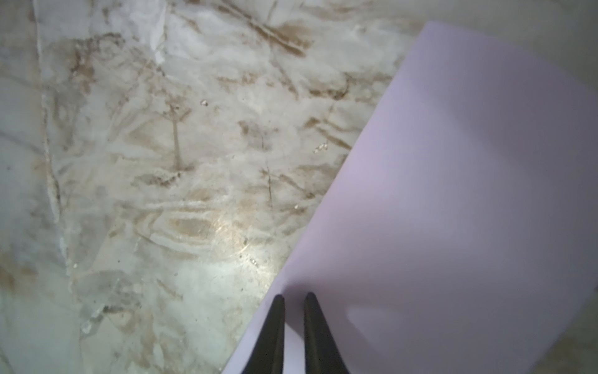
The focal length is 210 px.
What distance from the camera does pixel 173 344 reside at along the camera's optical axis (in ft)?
0.377

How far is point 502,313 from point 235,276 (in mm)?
112

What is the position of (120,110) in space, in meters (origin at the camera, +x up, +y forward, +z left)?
(0.040, 0.120, 0.099)

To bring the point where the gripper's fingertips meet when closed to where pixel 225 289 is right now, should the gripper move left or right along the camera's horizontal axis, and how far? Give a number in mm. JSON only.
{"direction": "left", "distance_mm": 34}

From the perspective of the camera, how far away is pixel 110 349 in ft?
0.411

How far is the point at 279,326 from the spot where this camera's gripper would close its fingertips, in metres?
0.021

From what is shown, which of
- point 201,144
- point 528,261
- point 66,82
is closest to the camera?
point 528,261

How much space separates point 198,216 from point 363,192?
0.272 feet

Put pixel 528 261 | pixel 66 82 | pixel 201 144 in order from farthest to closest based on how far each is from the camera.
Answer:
pixel 66 82 → pixel 201 144 → pixel 528 261

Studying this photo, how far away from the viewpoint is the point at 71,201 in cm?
13.0

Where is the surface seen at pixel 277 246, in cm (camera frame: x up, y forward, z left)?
(-2.8, 10.0, 0.8)

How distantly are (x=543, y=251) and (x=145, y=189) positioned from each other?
0.591ft

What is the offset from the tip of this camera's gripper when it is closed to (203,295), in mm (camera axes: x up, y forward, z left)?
(-4, 16, 47)

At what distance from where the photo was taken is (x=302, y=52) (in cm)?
9.6

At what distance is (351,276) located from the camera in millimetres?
92

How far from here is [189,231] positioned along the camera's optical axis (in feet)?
0.365

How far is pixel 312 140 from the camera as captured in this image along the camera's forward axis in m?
0.096

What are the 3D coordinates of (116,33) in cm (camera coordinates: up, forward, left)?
(8.1, 11.9, 10.1)

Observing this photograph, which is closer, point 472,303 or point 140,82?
point 472,303

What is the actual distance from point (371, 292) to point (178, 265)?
0.323ft

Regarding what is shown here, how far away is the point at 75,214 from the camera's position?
12.9cm

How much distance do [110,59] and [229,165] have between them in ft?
0.311

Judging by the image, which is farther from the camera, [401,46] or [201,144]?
[201,144]

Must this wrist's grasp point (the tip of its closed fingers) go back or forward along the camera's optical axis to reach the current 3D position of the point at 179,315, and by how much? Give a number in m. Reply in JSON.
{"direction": "forward", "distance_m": 0.019}

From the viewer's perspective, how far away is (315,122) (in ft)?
0.312

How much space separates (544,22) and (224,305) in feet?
0.566

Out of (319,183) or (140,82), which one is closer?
(319,183)
